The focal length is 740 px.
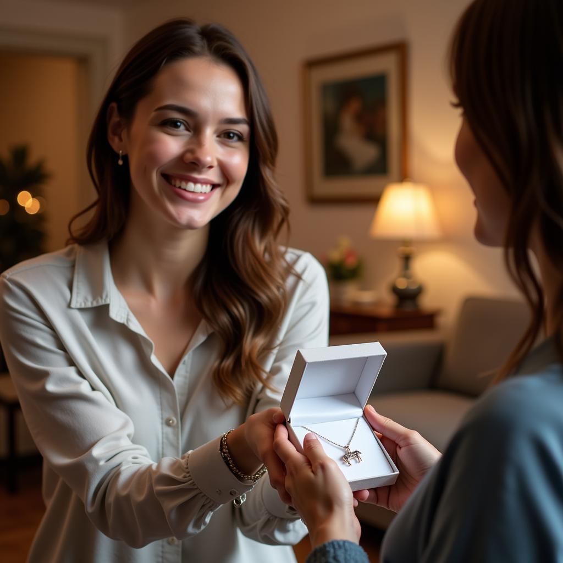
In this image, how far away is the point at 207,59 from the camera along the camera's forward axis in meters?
1.55

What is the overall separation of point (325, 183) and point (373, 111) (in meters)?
0.64

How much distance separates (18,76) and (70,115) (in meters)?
0.67

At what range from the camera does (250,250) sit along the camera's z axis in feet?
5.55

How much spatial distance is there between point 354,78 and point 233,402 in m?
3.74

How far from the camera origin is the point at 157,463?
1.42 metres

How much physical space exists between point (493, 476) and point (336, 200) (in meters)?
4.43

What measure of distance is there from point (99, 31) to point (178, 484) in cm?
612

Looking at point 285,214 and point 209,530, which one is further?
point 285,214

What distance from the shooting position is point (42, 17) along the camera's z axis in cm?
625

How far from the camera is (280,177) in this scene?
5422mm

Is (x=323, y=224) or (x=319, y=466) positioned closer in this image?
(x=319, y=466)

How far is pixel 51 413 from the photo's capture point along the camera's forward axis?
4.62 ft

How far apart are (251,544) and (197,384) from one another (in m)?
0.35

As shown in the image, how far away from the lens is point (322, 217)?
521 cm

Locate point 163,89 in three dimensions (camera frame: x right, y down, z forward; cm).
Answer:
(-24, -39, 151)

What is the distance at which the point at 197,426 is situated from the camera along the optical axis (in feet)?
4.99

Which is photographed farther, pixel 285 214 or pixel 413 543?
pixel 285 214

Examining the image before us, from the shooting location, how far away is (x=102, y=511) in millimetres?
1362

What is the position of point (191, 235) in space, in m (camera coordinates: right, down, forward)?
(-0.20, -0.10, 1.65)

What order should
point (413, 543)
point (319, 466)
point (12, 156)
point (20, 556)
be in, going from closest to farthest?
point (413, 543) → point (319, 466) → point (20, 556) → point (12, 156)

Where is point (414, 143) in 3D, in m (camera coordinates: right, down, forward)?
(0.81, -0.84, 4.54)

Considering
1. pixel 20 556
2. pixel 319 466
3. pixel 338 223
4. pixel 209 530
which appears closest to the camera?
pixel 319 466
